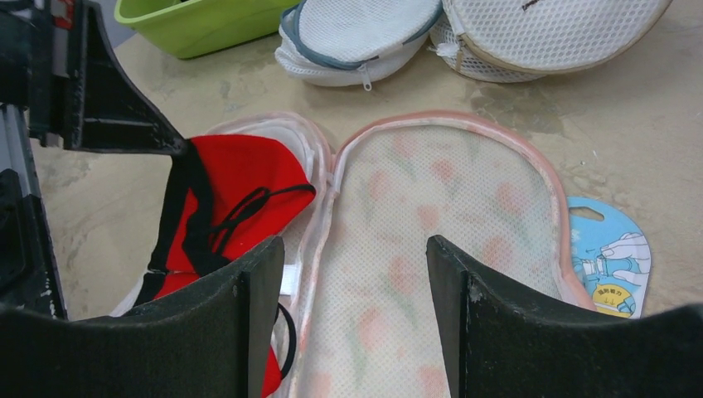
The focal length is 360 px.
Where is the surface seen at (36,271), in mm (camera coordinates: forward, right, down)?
(371, -339, 71)

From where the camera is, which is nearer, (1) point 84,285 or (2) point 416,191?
(2) point 416,191

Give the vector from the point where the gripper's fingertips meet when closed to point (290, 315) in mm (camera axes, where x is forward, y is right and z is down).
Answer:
(99, -46, 62)

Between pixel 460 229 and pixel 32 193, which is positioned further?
pixel 32 193

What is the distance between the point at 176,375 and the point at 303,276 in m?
0.213

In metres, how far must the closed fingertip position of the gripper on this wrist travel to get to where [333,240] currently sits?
0.148

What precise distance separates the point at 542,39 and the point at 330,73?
0.183 meters

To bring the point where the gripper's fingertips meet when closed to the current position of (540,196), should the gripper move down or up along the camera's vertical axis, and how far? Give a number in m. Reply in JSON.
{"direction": "up", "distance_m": 0.022}

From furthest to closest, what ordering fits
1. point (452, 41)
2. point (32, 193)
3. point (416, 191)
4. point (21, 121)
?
point (21, 121) → point (32, 193) → point (452, 41) → point (416, 191)

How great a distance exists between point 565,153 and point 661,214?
0.245ft

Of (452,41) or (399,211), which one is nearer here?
(399,211)

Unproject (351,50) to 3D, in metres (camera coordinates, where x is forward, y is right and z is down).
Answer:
(0.335, -0.007, -0.143)

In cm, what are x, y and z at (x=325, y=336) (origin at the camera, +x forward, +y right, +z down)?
(25.9, -2.4, 9.6)

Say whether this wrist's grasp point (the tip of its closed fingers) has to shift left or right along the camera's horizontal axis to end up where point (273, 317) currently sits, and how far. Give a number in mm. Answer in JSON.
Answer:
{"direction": "left", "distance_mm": 29}

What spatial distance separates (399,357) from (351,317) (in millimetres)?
43

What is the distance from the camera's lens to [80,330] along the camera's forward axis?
0.142 ft

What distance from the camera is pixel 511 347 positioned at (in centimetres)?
6.8

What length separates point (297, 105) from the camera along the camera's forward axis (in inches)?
15.41

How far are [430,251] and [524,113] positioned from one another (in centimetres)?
22.2

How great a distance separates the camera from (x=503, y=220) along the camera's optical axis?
10.42 inches

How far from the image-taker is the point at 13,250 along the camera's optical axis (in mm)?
385

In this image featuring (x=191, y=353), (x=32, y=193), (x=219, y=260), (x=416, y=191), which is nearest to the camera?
(x=191, y=353)

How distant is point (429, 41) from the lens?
38.2cm

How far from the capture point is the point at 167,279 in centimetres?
29.2

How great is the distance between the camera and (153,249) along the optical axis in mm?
313

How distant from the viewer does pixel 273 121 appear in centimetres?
34.7

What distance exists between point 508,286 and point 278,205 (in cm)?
21.7
